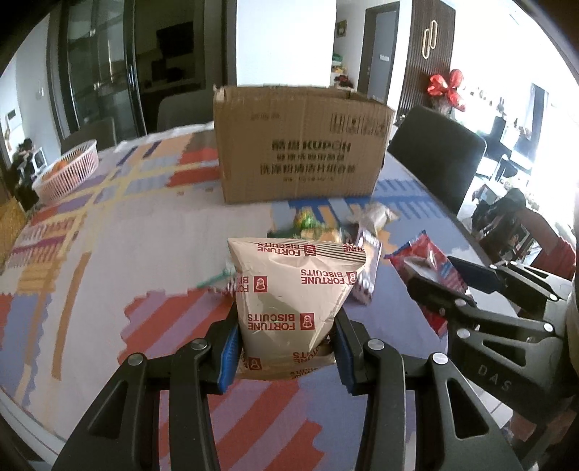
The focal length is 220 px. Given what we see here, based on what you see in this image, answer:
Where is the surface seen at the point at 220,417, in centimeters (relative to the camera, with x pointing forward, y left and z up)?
(13.4, 5.3, -13.8)

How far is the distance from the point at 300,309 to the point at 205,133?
2.071 ft

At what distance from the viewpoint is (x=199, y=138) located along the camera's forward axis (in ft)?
1.713

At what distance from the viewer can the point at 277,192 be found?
0.308m

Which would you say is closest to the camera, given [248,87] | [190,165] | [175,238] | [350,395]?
[350,395]

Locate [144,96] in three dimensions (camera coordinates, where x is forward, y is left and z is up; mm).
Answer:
(2270, 2157, 2265)

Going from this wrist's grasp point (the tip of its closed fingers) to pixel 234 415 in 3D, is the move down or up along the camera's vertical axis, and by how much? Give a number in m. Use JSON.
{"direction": "down", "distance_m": 0.100}

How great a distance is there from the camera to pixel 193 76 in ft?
7.715

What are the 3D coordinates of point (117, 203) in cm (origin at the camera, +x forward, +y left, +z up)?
(32.2, 31.5, 8.0)

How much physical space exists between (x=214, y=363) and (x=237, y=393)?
0.116 m

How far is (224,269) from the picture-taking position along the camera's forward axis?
237 mm

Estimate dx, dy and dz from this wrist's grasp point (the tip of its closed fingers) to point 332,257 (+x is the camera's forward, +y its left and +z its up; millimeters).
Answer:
(-26, -22, 30)

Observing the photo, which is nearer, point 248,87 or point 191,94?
point 248,87

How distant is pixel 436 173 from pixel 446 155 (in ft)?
0.259

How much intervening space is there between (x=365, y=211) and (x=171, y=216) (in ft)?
0.903

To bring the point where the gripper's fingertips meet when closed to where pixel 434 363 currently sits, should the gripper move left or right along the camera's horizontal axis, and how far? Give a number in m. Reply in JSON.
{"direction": "right", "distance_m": 0.052}

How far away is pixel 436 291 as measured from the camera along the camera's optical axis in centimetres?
11.9

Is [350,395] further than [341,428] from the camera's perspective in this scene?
Yes

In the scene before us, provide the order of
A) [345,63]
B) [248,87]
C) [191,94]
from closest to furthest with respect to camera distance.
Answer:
[248,87]
[191,94]
[345,63]

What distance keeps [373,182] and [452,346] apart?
0.942 feet

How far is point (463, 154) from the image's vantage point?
0.520 metres

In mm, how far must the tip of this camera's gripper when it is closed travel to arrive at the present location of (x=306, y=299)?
43

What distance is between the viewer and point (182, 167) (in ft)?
1.319

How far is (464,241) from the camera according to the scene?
0.285m

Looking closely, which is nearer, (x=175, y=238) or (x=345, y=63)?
(x=175, y=238)

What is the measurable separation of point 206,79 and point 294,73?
0.648 m

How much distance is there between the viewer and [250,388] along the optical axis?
0.155m
